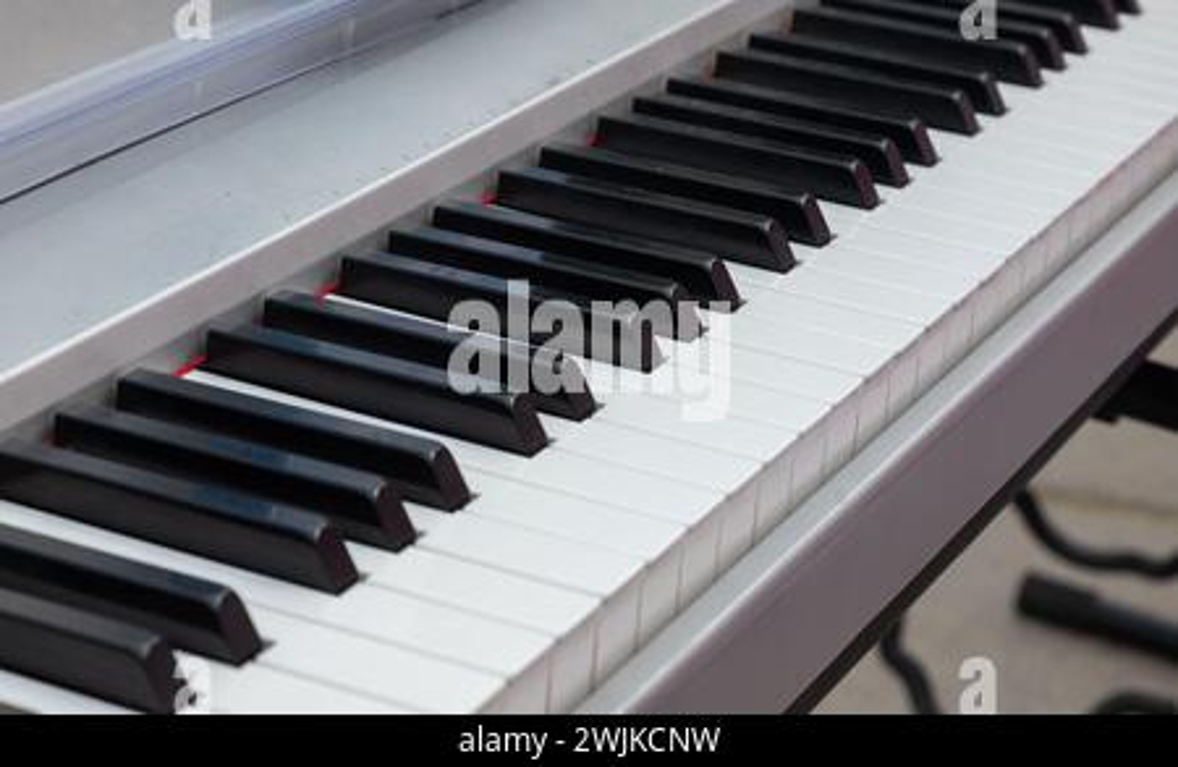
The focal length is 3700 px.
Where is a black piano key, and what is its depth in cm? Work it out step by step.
Location: (247, 472)
Edge pixels: (58, 417), (412, 524)
Span in the image = √((412 − 58)² + (524 − 417)²) = 370 px
Physical span ≈ 8.4 cm
Depth = focal length × physical span ÷ span in the image = 3700 × 8.4 ÷ 370 = 84.0 cm
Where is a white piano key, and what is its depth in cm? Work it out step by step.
Location: (561, 553)
Edge pixels: (195, 375), (713, 569)
Span in the image = √((713 − 195)² + (569 − 375)²) = 553 px
Physical span ≈ 12.8 cm
Depth = focal length × physical span ÷ span in the image = 3700 × 12.8 ÷ 553 = 85.6 cm
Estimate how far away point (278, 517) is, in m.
0.818
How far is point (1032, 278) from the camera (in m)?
1.053
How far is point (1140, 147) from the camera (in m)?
1.136
